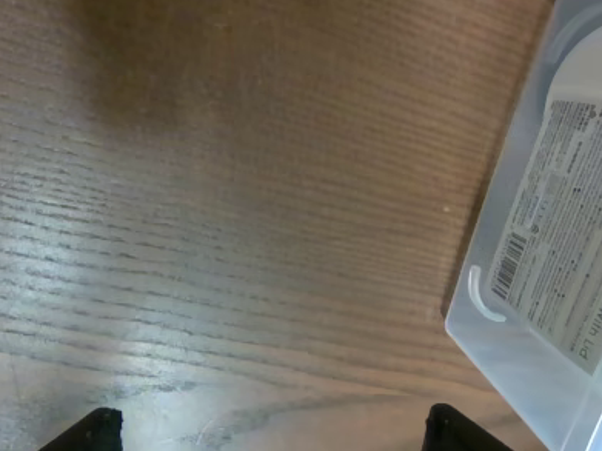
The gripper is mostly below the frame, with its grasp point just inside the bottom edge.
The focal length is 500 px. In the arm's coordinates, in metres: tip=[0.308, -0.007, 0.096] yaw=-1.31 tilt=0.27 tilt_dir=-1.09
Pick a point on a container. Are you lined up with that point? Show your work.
Container: pixel (599, 314)
Going straight down, the gripper lands at: (191, 238)
Error right in the image: about 0.108 m
Error up in the image: about -0.002 m
Image right, in the arm's axes = (cos(yaw), sin(yaw)) = (cos(-1.31), sin(-1.31)) = (0.258, -0.966)
Image up, in the arm's axes = (-sin(yaw), cos(yaw)) = (0.966, 0.258)
Move = error right * image right + error up * image up = 0.108 * (0.258, -0.966) + (-0.002) * (0.966, 0.258) = (0.026, -0.105) m
New position = tip + move = (0.308, -0.007) + (0.026, -0.105) = (0.334, -0.112) m
Distance to move = sqrt(0.026^2 + (-0.105)^2) = 0.108 m
Lined up (within 0.02 m)? 0.108 >= 0.02, so no
